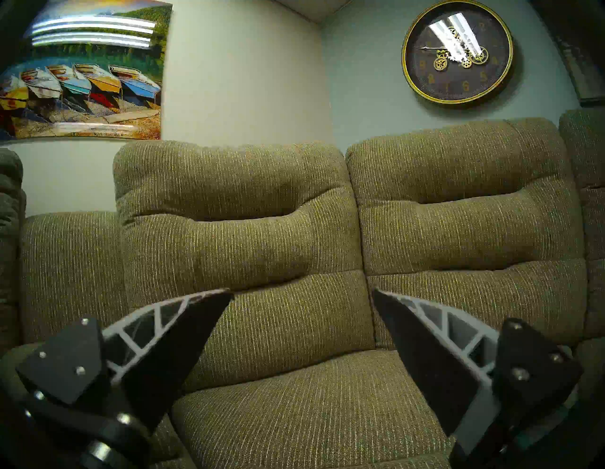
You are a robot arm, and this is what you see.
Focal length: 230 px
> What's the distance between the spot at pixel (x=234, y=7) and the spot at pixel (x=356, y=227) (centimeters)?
Looks like 157.7 cm.
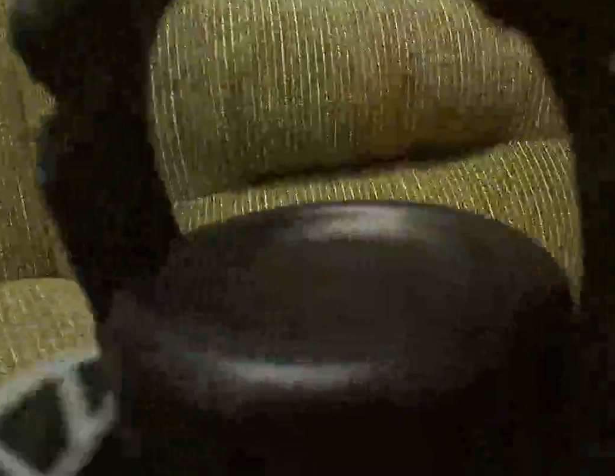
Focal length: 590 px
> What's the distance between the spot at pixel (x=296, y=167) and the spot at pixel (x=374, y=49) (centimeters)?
Looks like 13.8 cm.
